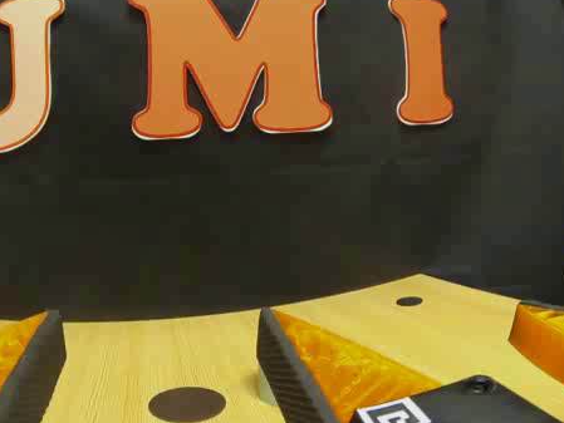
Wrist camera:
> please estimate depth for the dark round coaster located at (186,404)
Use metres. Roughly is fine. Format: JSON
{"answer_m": 0.41}
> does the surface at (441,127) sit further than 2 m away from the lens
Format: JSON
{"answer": false}
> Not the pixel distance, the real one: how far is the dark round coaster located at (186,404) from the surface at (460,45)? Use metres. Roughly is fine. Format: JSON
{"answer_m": 0.86}
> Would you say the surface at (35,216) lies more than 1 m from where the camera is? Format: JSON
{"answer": false}
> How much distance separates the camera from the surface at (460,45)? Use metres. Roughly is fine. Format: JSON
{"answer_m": 0.74}
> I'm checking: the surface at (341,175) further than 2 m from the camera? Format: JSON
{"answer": false}
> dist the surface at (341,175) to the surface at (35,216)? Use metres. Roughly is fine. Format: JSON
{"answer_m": 0.55}
